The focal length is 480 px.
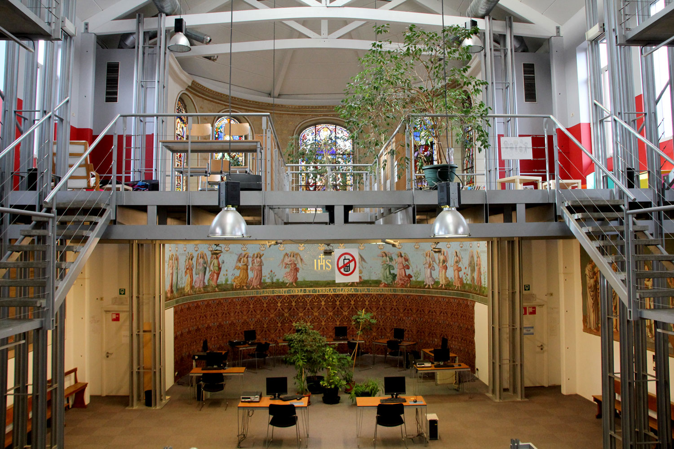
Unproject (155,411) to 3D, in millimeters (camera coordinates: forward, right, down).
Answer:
(9297, -3485, 3589)

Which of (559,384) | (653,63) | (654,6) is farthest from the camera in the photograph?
(559,384)

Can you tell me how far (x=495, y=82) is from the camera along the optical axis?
11.6 meters

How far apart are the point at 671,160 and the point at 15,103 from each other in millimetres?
7839

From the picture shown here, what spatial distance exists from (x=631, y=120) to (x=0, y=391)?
29.0 ft

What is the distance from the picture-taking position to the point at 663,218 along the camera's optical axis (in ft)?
19.8

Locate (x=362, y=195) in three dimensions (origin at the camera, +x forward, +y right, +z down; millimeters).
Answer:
(5816, 311, -354)

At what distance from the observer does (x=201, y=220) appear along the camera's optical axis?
298 inches

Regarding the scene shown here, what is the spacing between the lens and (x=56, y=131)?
23.8ft

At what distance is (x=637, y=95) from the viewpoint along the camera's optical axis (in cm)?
895

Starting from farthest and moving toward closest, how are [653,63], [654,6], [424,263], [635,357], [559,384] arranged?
1. [424,263]
2. [559,384]
3. [654,6]
4. [653,63]
5. [635,357]

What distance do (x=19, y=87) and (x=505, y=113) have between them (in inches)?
407

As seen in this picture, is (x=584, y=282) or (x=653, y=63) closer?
(x=653, y=63)

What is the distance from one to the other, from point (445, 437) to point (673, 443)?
3120 millimetres

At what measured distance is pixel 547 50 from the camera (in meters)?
12.1

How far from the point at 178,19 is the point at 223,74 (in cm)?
478

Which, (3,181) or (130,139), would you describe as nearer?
(3,181)

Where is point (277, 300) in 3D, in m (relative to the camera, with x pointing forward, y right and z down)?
(13.70, -1.70, 2.14)

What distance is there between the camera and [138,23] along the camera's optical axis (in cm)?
1141

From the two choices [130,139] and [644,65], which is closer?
[644,65]

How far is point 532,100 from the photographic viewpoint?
11930mm

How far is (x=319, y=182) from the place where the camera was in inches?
587

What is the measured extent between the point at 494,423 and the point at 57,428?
22.1 ft
